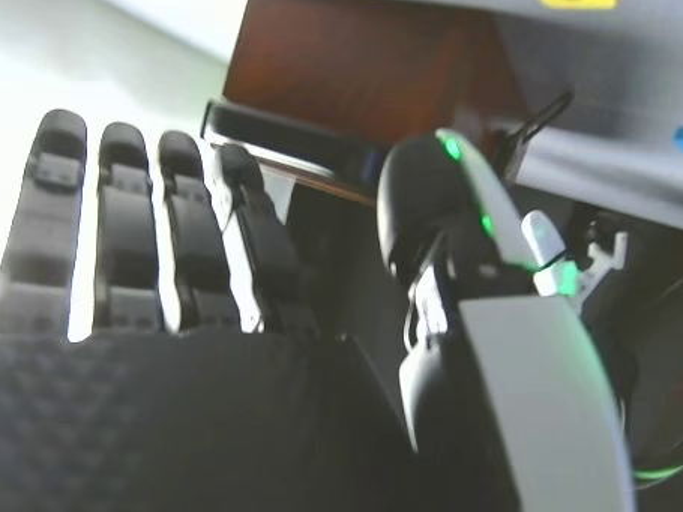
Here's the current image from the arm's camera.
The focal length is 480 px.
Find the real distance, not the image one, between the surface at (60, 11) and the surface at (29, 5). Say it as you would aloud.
One inch.
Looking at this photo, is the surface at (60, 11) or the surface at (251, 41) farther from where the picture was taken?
The surface at (60, 11).
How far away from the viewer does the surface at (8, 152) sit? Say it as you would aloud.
Sixteen inches.
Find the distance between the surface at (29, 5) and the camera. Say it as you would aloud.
Fifteen inches.
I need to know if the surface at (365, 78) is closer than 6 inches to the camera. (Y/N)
N.
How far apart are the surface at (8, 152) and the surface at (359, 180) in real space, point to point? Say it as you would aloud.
Fifteen inches.
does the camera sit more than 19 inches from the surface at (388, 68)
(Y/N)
N.
